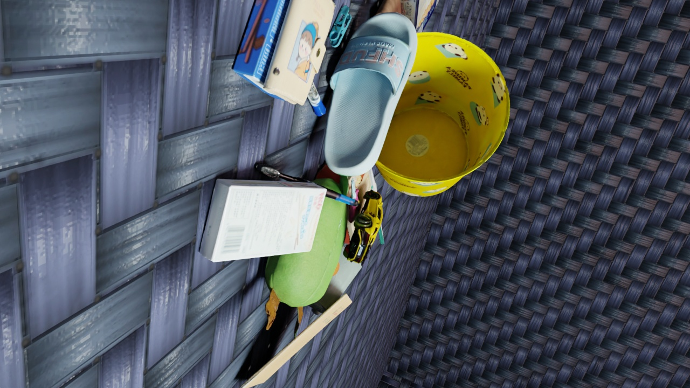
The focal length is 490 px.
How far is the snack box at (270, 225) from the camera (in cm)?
56.7
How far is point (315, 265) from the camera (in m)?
0.67
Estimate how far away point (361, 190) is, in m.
0.82
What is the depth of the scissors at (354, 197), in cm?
73.1
